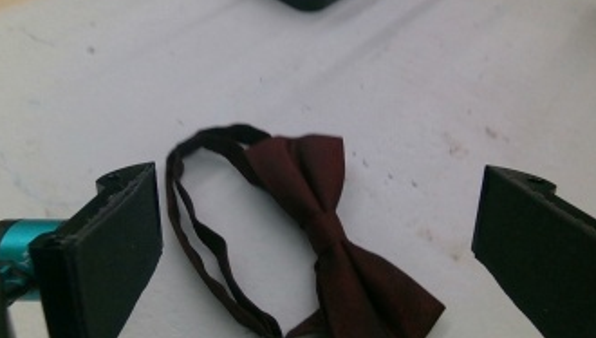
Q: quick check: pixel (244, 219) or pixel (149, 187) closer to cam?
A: pixel (149, 187)
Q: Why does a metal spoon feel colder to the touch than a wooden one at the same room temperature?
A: Metal conducts heat away from the skin more quickly than wood does.
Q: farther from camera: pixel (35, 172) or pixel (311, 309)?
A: pixel (35, 172)
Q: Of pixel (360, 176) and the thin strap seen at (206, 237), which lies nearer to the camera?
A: the thin strap seen at (206, 237)
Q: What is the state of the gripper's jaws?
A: Open
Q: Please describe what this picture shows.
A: A dark maroon bow tie with a looped neck strap lies on a scuffed white surface between two black gripper jaws.
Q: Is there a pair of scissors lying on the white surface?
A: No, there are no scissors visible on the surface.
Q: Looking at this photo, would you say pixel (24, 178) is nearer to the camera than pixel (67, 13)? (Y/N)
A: Y
